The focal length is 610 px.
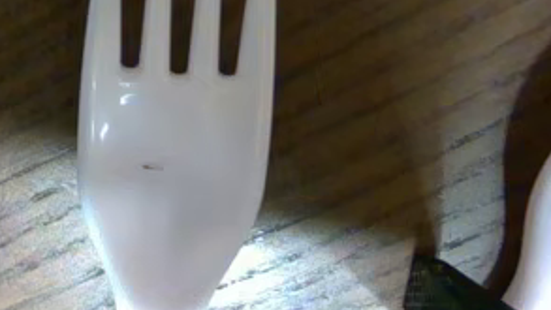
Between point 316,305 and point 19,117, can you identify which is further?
point 316,305

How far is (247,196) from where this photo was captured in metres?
0.092

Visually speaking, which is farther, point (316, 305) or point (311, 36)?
point (316, 305)

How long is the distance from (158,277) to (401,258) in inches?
1.49

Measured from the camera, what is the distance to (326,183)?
0.092m

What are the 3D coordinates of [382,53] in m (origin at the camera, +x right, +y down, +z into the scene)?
(0.014, -0.014, 0.083)

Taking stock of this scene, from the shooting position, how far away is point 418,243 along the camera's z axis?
100 mm

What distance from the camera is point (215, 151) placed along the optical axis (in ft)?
0.287

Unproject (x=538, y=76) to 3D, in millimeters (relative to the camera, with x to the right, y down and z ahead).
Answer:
(35, -11, 87)

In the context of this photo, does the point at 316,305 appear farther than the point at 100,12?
Yes

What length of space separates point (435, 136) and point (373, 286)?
0.091 ft

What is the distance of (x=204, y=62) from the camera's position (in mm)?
81

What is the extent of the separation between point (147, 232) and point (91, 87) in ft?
0.082

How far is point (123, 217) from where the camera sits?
91 millimetres

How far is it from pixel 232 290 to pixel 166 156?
0.026 meters

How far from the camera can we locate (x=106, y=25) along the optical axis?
7.7 cm

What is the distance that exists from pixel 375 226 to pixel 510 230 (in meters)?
0.021

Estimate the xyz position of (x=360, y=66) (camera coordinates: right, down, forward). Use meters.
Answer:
(0.011, -0.012, 0.084)

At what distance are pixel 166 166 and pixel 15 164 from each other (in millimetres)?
22

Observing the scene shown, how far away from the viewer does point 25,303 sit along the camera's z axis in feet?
0.321

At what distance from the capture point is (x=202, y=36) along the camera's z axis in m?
0.079
